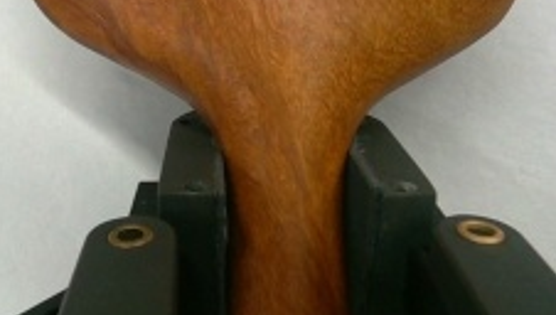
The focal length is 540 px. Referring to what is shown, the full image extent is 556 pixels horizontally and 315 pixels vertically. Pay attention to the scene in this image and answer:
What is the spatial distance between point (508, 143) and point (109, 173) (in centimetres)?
8.4

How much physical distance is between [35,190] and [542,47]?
0.369 feet

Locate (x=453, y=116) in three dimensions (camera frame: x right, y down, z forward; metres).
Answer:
(0.037, -0.008, 0.116)

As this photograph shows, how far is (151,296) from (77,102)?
6.8 centimetres

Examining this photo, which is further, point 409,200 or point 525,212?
point 525,212

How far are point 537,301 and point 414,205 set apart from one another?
1.9cm

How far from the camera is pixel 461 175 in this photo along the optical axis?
0.113 meters

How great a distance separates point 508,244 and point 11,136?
0.098 m

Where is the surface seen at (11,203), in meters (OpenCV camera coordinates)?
(-0.057, 0.010, 0.110)

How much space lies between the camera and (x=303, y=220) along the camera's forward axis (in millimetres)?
80

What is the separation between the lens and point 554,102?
11.7cm

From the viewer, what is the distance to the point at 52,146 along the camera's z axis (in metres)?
0.112

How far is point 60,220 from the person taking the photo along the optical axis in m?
0.109

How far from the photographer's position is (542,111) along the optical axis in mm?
116

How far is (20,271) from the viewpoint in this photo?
10.7 cm

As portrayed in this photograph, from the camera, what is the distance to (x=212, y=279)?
0.074 m

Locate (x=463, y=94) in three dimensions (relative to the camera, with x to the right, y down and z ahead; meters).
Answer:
(0.039, -0.013, 0.117)

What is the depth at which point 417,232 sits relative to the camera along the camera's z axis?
0.075 meters
